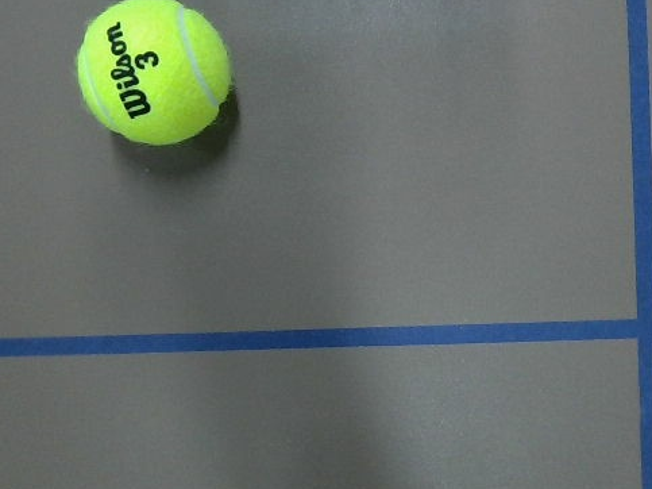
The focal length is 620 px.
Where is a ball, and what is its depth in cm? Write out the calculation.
Location: (154, 66)
Edges: (85, 34), (219, 105)
Span in the image = √((219 − 85)² + (105 − 34)²) = 152 px
Actual span ≈ 6.5 cm
Depth = focal length × actual span / span in the image = 620 × 6.5 / 152 = 26.5 cm
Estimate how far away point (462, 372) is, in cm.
32.8
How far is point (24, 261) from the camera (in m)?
0.34
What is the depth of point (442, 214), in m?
0.33
